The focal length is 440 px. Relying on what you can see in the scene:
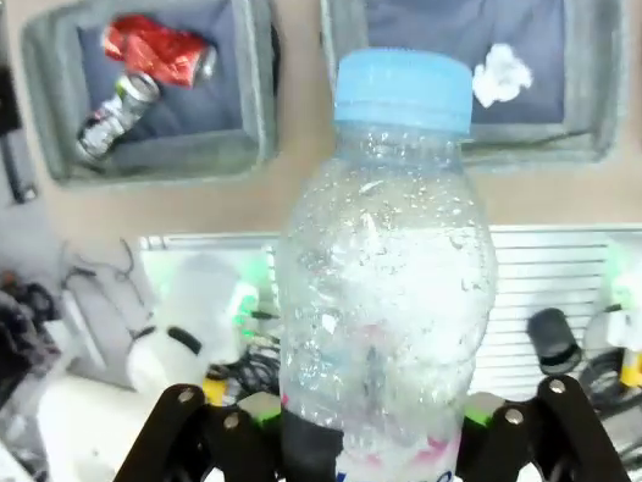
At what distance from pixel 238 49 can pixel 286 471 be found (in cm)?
44.0

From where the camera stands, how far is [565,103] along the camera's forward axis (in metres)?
0.418

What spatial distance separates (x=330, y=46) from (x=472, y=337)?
1.054 feet

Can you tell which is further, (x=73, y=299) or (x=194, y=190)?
(x=73, y=299)

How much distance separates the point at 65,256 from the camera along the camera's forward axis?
1.804 m

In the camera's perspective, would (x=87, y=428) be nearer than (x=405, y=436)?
No

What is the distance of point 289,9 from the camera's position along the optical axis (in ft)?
1.389

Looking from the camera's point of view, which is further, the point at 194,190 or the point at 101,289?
the point at 101,289

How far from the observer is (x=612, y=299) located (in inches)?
26.19

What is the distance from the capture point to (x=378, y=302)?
87mm

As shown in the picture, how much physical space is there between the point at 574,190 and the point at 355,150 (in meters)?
0.482

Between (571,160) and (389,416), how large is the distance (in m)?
0.397

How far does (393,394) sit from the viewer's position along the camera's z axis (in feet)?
0.296

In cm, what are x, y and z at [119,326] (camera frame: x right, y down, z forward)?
(-98.8, 41.2, 197.9)

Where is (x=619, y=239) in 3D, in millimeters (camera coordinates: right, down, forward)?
(512, -3, 640)

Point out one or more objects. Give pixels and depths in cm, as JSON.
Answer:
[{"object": "blue cap", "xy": [403, 89], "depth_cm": 9.0}]

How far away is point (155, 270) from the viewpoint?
0.778 m

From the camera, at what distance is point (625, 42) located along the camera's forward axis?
1.034 ft
